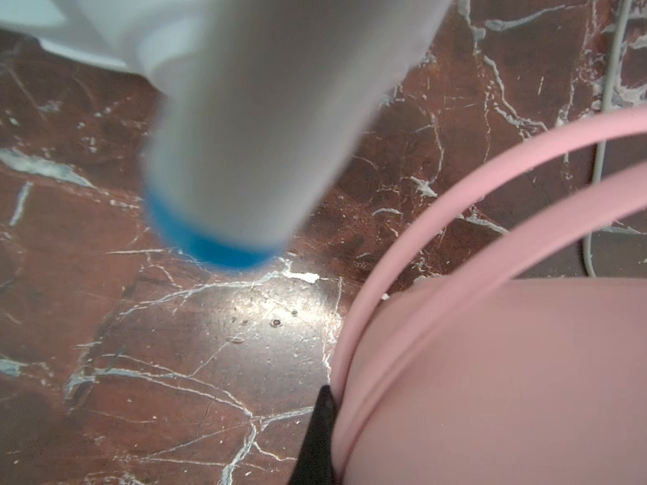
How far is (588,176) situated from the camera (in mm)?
167

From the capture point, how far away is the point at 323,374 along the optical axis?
0.185 metres

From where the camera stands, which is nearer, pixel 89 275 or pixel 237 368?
pixel 89 275

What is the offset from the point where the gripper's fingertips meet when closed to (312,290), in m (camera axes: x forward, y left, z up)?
(0.070, 0.011, 0.024)

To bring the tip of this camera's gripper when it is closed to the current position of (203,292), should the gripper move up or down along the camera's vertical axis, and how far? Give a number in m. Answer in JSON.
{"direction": "up", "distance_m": 0.025}

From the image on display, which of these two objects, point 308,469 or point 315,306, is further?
point 315,306

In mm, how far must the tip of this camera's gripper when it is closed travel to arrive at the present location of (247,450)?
146

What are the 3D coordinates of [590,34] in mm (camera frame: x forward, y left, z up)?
(140, -147, 107)

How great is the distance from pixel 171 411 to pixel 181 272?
0.090 metres

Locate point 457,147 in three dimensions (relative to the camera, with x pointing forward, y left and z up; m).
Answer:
(0.149, -0.076, 0.050)

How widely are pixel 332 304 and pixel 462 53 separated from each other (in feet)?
0.481

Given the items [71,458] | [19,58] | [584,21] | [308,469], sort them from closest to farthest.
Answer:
[308,469], [19,58], [584,21], [71,458]

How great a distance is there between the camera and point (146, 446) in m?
0.182

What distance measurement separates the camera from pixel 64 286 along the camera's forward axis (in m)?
0.144

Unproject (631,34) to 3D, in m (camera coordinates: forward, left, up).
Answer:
(0.143, -0.174, 0.110)

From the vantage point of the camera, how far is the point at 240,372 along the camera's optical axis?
175 mm

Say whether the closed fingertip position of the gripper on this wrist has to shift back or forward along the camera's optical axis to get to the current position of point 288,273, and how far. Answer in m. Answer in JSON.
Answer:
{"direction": "forward", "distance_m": 0.065}

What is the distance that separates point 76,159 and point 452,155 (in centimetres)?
18.5

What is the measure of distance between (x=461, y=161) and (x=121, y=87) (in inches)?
6.70

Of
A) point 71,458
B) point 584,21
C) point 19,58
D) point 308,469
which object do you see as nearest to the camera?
point 308,469

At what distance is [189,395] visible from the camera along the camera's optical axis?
175 mm

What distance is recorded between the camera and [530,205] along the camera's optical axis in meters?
0.168

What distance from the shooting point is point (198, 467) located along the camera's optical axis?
194 millimetres

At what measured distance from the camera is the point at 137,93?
0.123m

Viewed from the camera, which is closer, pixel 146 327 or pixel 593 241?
pixel 146 327

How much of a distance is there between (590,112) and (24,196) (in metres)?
0.300
